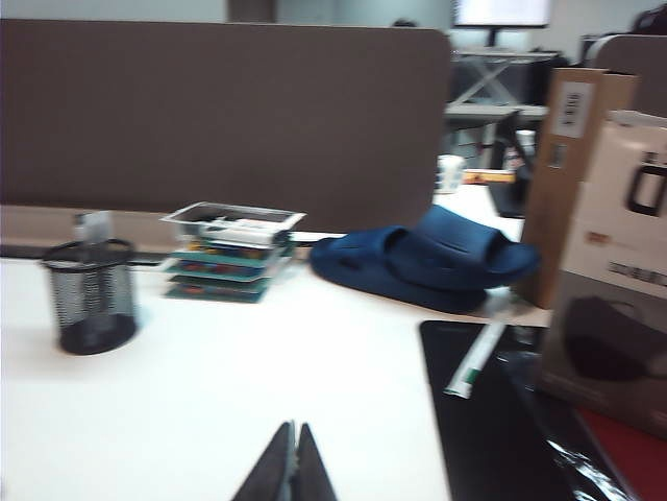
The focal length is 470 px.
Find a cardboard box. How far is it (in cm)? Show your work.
Location: (606, 343)
Edge pixels: (602, 132), (602, 412)
Size in pixels = 412 - 132 = 280 px
Physical size ≈ 24.1 cm
Depth = focal length * physical size / size in pixels = 470 * 24.1 / 280 = 40.5 cm
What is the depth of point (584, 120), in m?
0.55
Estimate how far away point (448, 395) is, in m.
0.45
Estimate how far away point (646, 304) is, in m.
0.37
